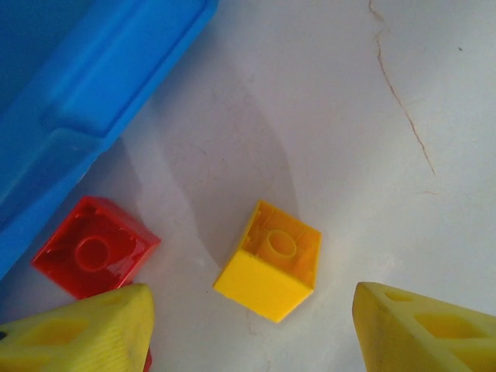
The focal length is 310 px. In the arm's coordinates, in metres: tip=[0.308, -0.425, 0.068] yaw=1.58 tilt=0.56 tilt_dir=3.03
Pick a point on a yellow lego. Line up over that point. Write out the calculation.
Yellow lego: pixel (267, 262)
Going straight down, the gripper lands at: (249, 285)
Gap right in the image ≈ 0.007 m
Gap up in the image ≈ 0.009 m
Image right, in the arm's axes = (cos(yaw), sin(yaw)) = (cos(1.58), sin(1.58)) = (-0.009, 1.000)
Image up, in the arm's axes = (-sin(yaw), cos(yaw)) = (-1.000, -0.009)
Move = gap right × image right + gap up × image up = 0.007 × (-0.009, 1.000) + 0.009 × (-1.000, -0.009) = (-0.009, 0.007) m
Goal = tip + move = (0.308, -0.425) + (-0.009, 0.007) = (0.299, -0.418) m
Distance to move = √((-0.009)² + 0.007²) = 0.011 m
Lined up before moving (within 0.02 m)? 0.011 < 0.02, so yes
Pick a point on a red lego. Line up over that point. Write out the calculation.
Red lego: pixel (93, 248)
Going straight down, the gripper lands at: (249, 285)
Gap right in the image ≈ -0.059 m
Gap up in the image ≈ 0.015 m
Image right, in the arm's axes = (cos(yaw), sin(yaw)) = (cos(1.58), sin(1.58)) = (-0.009, 1.000)
Image up, in the arm's axes = (-sin(yaw), cos(yaw)) = (-1.000, -0.009)
Move = gap right × image right + gap up × image up = -0.059 × (-0.009, 1.000) + 0.015 × (-1.000, -0.009) = (-0.014, -0.059) m
Goal = tip + move = (0.308, -0.425) + (-0.014, -0.059) = (0.294, -0.484) m
Distance to move = √((-0.014)² + (-0.059)²) = 0.061 m
Lined up before moving (within 0.02 m)? 0.061 ≥ 0.02, so no
